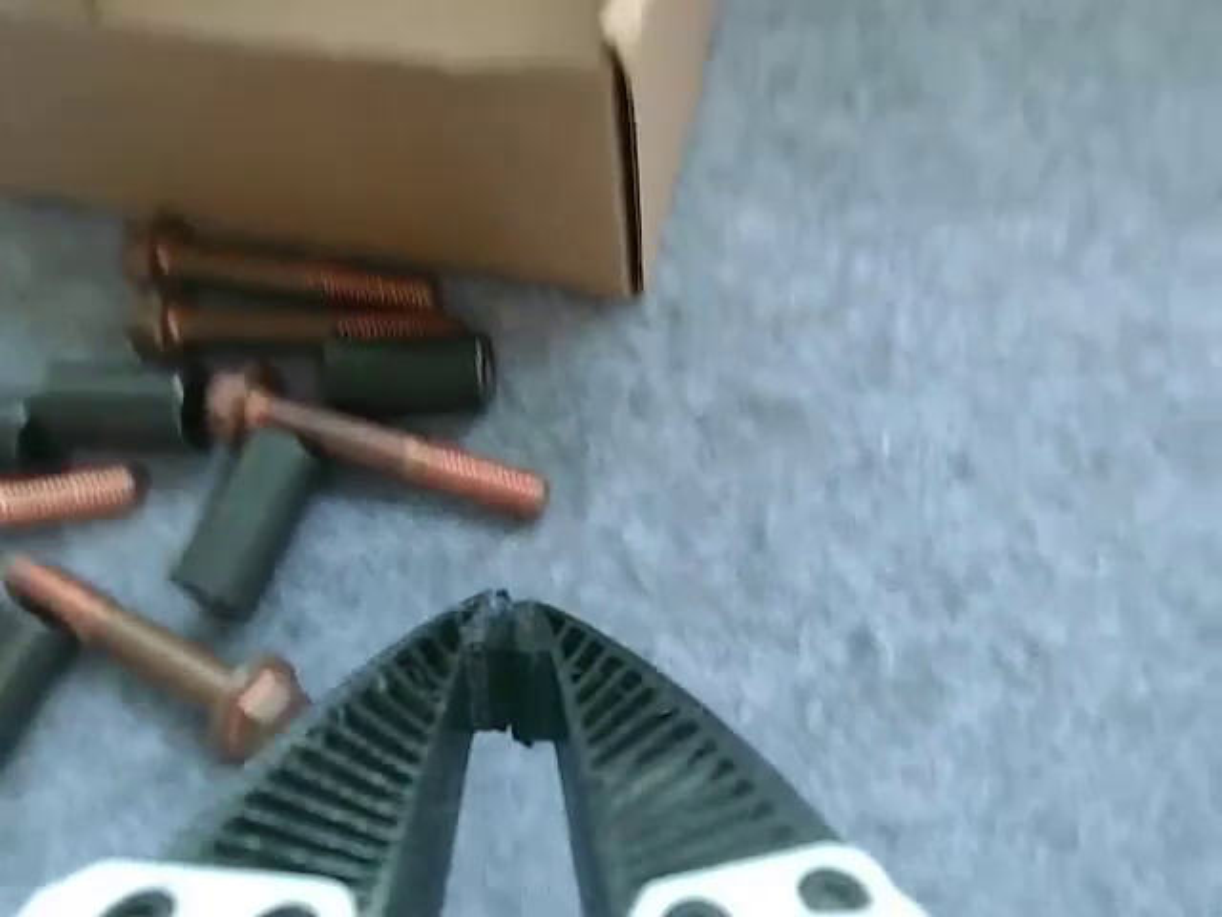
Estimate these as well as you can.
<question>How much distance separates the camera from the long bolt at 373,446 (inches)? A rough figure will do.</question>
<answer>Approx. 7 inches.</answer>
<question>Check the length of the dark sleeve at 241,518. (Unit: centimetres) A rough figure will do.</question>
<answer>Approx. 4 centimetres.</answer>
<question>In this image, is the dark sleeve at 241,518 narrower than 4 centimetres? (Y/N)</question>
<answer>Y.</answer>
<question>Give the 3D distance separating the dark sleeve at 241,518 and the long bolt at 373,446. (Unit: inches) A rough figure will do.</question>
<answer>Approx. 1 inch.</answer>
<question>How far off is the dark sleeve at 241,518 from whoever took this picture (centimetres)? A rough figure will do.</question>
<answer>Approx. 17 centimetres.</answer>
